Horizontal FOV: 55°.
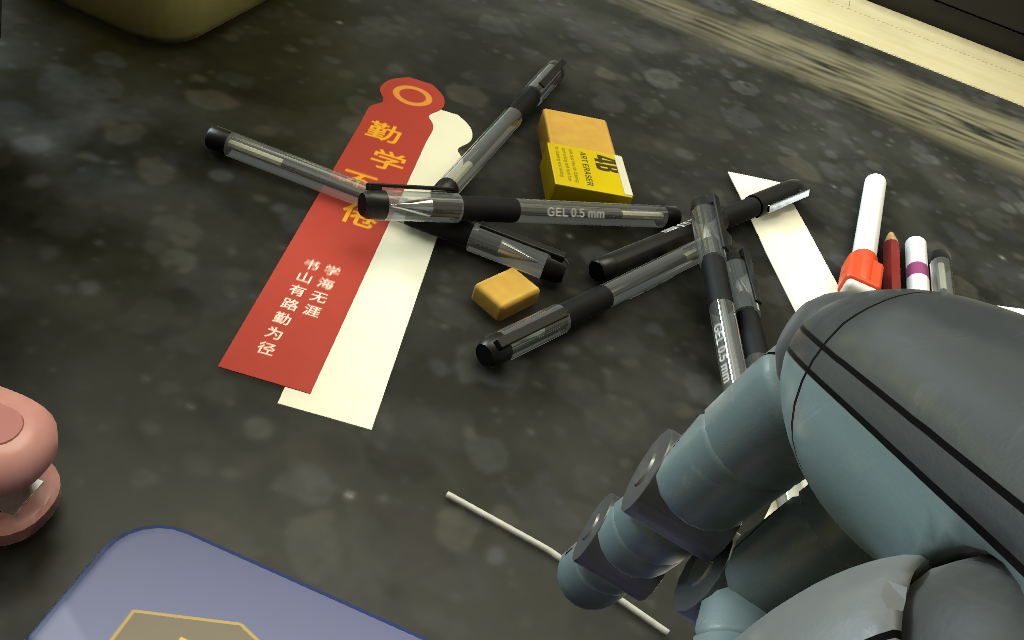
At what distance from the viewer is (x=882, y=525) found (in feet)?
0.33

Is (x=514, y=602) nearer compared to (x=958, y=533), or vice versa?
(x=958, y=533)

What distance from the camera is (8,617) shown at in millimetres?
226

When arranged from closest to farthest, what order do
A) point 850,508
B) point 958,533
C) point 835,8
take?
1. point 958,533
2. point 850,508
3. point 835,8

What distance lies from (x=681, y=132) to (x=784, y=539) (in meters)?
0.35

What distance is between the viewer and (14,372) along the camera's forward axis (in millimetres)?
277

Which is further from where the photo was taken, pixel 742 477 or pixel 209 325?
pixel 209 325

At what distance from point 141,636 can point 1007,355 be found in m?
0.19

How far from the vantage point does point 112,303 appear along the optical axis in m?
0.31

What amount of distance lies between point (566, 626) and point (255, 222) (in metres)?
0.18

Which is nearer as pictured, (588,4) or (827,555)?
(827,555)

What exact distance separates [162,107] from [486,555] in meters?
0.23

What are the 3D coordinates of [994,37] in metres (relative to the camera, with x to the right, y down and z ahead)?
(1.031, -0.603, 2.098)

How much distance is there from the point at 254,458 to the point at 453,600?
2.72 inches

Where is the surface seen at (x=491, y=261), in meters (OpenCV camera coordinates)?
(-0.008, -0.022, 0.373)

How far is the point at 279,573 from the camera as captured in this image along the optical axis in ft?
0.79

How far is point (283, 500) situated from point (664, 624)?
0.362ft

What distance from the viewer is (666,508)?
7.18 inches

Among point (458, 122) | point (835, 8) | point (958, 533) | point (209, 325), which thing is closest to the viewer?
point (958, 533)

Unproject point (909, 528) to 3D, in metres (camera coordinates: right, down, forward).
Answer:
(0.039, 0.020, 0.095)

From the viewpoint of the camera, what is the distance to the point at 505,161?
1.409 ft

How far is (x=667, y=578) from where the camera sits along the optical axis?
0.28m

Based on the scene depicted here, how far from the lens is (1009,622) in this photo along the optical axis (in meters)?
0.08
